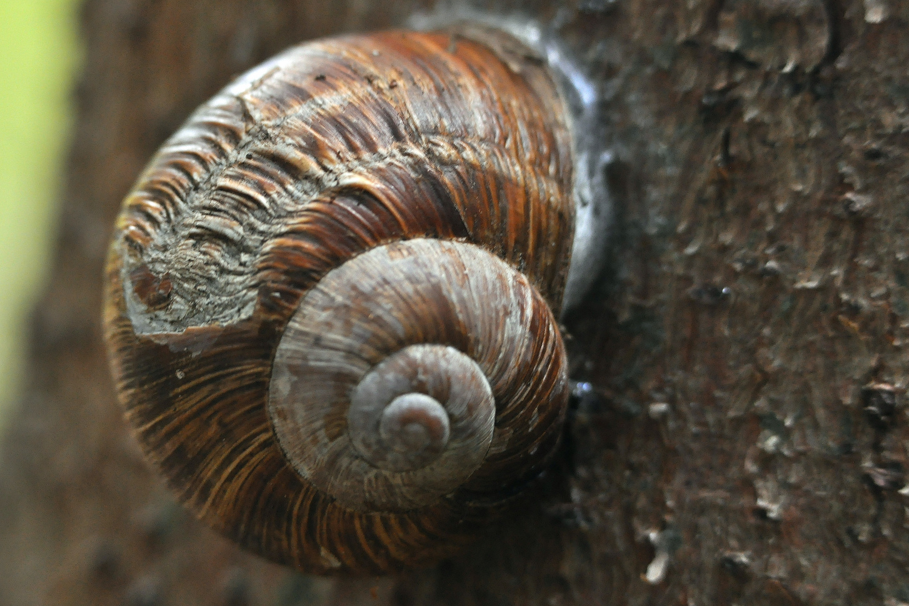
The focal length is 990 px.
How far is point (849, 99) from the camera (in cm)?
7.5
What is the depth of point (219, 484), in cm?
7.0
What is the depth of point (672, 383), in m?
0.082
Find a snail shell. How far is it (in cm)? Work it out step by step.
Location: (352, 296)
Endpoints: (267, 556), (438, 35)
Span in the image = sqrt((438 - 267)^2 + (556 - 35)^2) = 548 px
True span ≈ 3.8 cm
Depth = focal length * true span / span in the image = 990 * 3.8 / 548 = 6.9 cm
